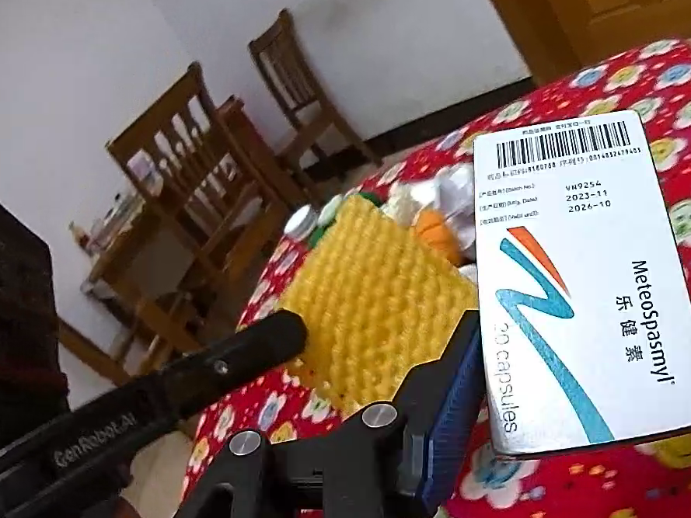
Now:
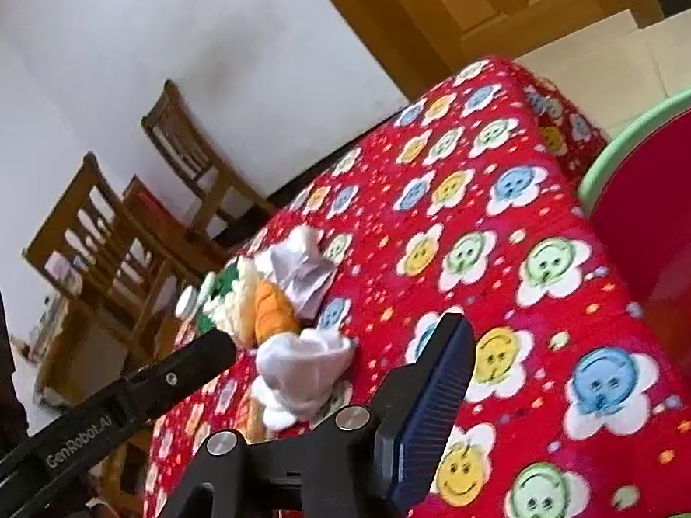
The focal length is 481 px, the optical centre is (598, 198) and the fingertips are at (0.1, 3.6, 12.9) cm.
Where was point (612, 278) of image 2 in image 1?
out of view
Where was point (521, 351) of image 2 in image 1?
out of view
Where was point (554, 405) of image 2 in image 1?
out of view
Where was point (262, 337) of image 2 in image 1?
[423, 267]
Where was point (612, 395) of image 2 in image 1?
out of view
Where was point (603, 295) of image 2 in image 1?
out of view
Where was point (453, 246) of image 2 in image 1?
[671, 208]
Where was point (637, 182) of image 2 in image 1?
out of view
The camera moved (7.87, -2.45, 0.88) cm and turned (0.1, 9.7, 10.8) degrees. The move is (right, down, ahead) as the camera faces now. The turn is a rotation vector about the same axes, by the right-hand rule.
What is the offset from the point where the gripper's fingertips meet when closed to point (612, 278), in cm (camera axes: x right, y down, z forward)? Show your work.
Same point in image 1: out of view, so can't triangulate
Depth ≈ 21.0 cm
Right of the camera = (x - centre x) * depth / focal length = (612 - 598) * 21.0 / 481 = 0.6 cm
Down from the camera = (y - centre y) * depth / focal length = (278 - 198) * 21.0 / 481 = 3.5 cm
Offset = (right, down, depth) - fingertips = (0.6, 3.5, 21.0) - (0.1, 3.6, 12.9) = (0.5, -0.1, 8.1) cm
Between the fingers? no
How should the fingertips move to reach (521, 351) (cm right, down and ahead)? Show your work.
Same point in image 1: out of view, so can't triangulate
Depth ≈ 19.8 cm
Right of the camera ≈ -3.3 cm
Down from the camera ≈ 6.6 cm
Offset = (right, down, depth) - fingertips = (-3.3, 6.6, 19.8) - (0.1, 3.6, 12.9) = (-3.4, 3.0, 6.9) cm
Between the fingers? no
